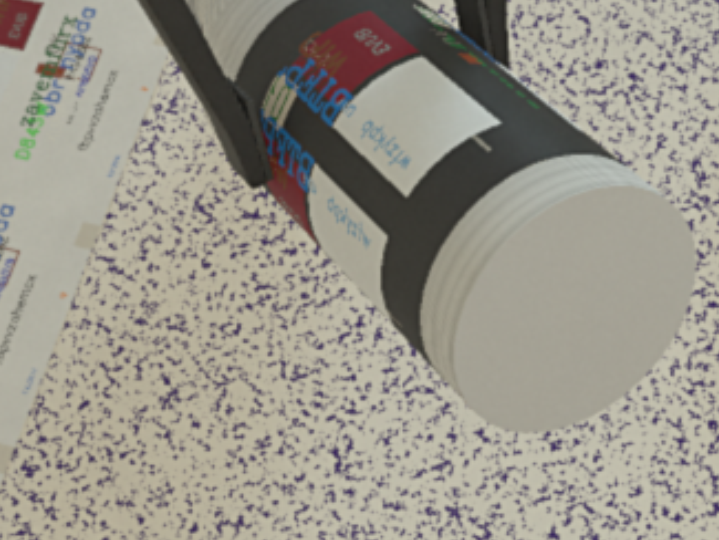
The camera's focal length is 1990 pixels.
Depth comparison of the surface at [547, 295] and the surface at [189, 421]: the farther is the surface at [189, 421].
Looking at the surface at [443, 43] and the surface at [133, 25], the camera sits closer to the surface at [443, 43].
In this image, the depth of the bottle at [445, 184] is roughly 44.4 cm.
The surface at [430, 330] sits 44.2 cm from the camera.
